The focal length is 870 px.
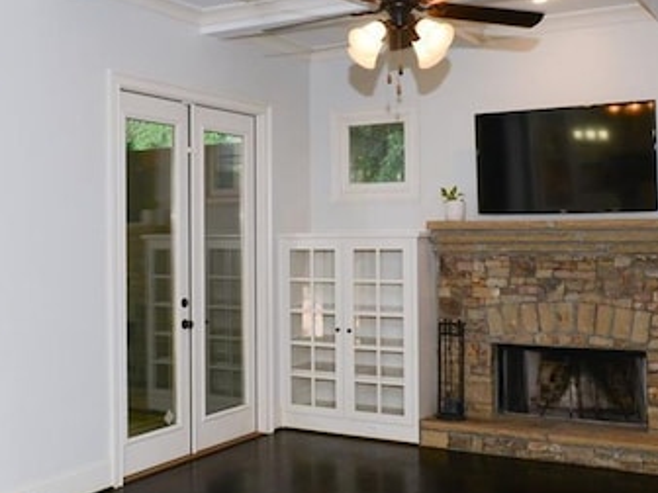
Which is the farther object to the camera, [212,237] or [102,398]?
[212,237]

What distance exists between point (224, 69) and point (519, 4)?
208cm

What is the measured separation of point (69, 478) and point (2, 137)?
1929 millimetres

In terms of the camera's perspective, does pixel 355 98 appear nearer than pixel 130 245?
No

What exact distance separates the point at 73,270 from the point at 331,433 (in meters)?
2.51

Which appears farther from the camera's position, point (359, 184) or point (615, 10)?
point (359, 184)

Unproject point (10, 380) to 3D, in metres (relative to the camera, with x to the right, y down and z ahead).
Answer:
(-1.66, 0.70, 4.57)

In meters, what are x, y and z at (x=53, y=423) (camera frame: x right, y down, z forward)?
(-1.52, 0.98, 4.84)

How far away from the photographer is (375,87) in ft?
22.4

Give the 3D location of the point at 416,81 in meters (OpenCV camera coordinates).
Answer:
(0.67, -1.27, 6.65)

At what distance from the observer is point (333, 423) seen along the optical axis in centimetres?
657

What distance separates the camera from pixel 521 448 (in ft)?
19.2

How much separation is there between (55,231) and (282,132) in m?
2.41

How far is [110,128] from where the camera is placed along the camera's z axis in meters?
5.19

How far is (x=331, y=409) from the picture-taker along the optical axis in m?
6.59

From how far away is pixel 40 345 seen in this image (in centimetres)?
475

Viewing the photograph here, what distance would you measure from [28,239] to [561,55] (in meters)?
3.78

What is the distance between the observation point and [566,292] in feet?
19.7

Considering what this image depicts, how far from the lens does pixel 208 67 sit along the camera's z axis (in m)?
6.01

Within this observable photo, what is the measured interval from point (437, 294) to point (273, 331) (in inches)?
50.8

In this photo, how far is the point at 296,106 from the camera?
22.8 ft
